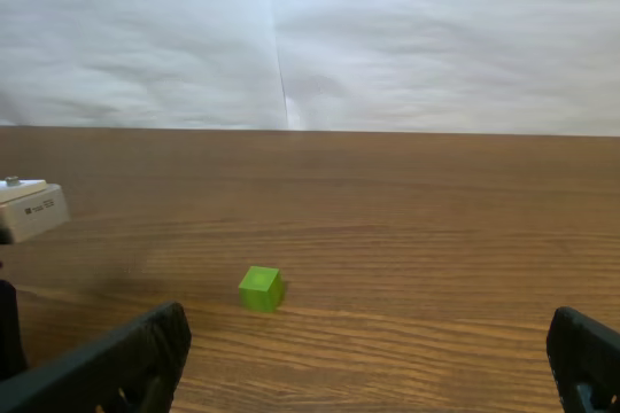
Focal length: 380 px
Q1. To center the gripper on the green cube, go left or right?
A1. Left

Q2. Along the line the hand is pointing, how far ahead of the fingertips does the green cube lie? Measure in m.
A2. 0.170 m

